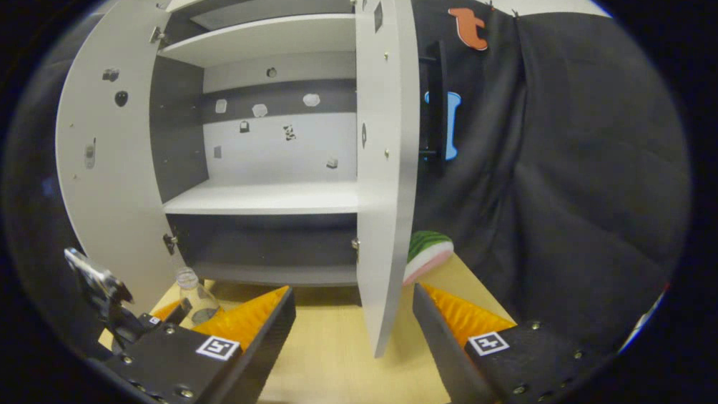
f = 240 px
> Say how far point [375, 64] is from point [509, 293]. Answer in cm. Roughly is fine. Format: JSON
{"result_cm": 133}
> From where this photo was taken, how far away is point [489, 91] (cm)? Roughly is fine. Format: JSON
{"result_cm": 72}
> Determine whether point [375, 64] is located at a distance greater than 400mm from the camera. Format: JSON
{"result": false}
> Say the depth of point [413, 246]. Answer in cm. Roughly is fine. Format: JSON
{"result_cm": 68}
